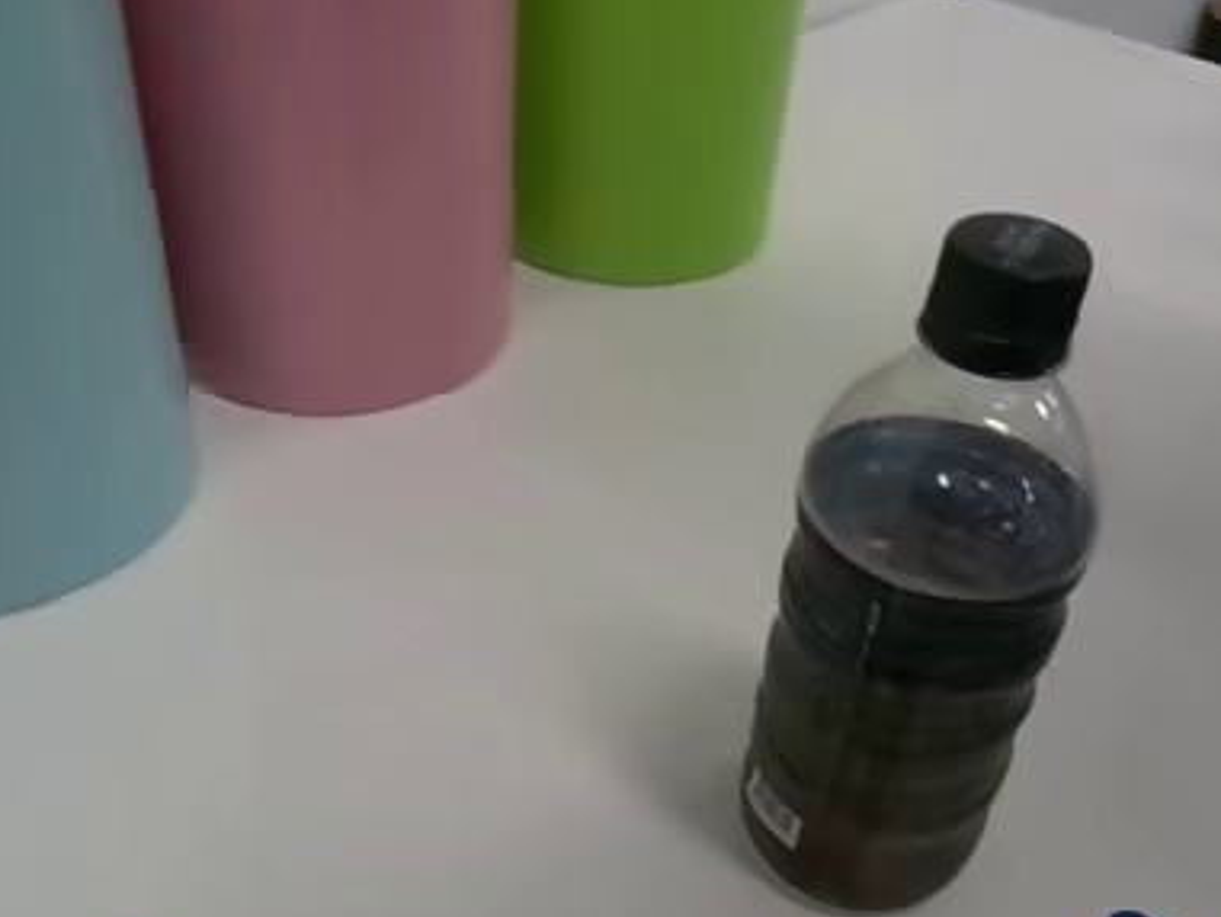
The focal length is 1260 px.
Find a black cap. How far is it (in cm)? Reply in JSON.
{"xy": [995, 296], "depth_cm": 24.4}
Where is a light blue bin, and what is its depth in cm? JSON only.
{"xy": [33, 389], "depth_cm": 36.3}
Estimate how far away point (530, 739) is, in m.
0.39
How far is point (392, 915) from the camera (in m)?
0.34
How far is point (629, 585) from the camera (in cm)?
44.2
